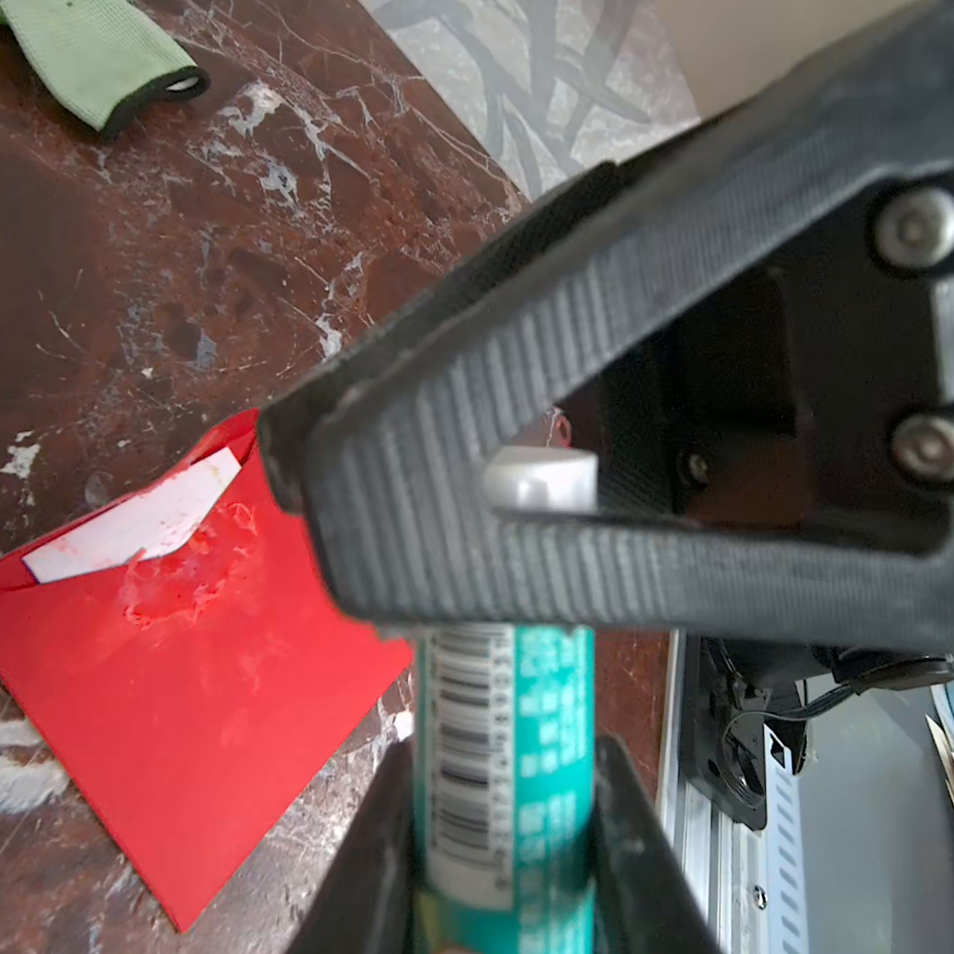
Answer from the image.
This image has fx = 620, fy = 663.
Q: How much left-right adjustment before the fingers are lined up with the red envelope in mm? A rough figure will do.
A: 100 mm to the left
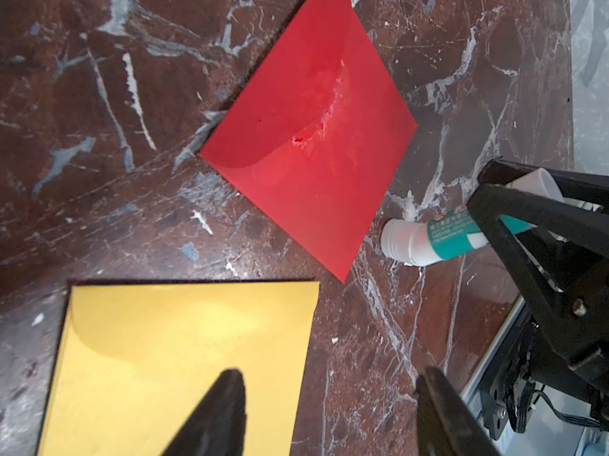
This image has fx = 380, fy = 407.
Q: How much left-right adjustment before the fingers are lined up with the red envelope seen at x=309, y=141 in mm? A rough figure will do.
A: 11 mm to the left
